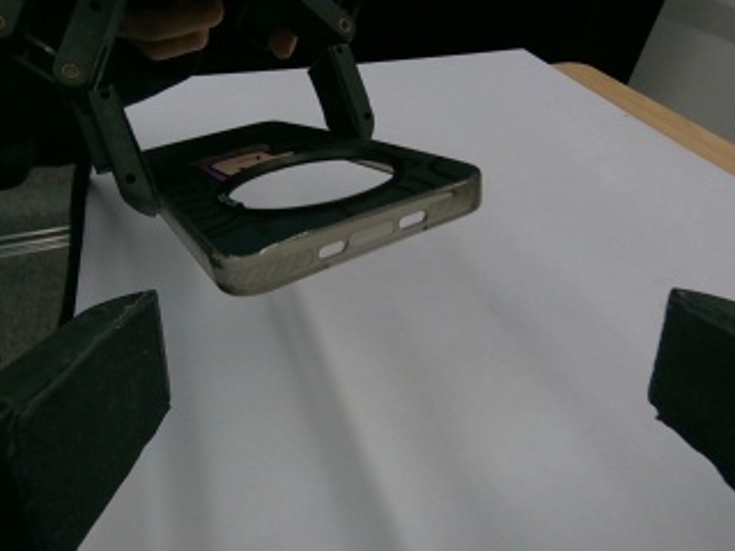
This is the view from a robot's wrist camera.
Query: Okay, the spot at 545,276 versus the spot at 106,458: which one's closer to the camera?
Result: The spot at 106,458
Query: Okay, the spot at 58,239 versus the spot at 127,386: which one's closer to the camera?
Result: The spot at 127,386
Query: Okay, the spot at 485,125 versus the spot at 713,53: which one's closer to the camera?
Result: The spot at 485,125
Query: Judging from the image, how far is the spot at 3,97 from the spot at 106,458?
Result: About 24.4 cm
